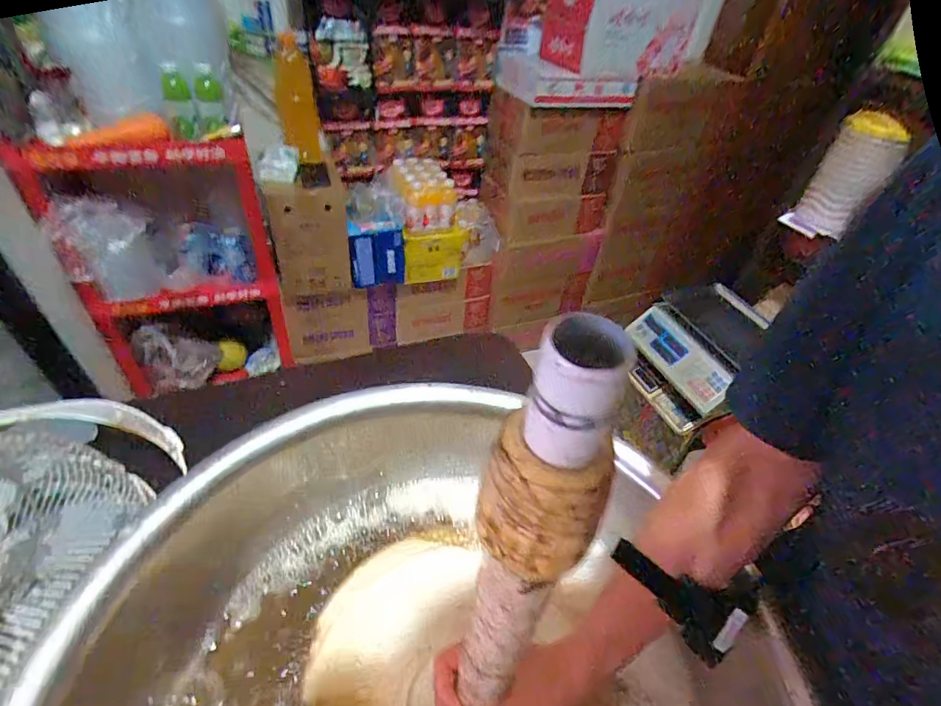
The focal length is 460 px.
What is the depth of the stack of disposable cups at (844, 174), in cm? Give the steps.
Endpoints: (890, 115), (808, 238)
Actual size ≈ 33.9 cm
Size in pixels = √((890 - 808)² + (238 - 115)²) = 148 px
Depth = focal length × actual size / size in pixels = 460 × 33.9 / 148 = 105.4 cm
